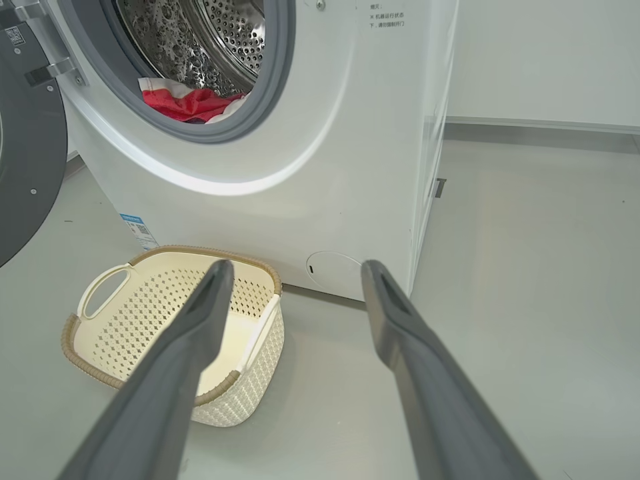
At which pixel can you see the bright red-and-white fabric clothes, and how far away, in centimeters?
[188, 103], 45.4 centimeters
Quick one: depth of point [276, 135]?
About 39.7 centimeters
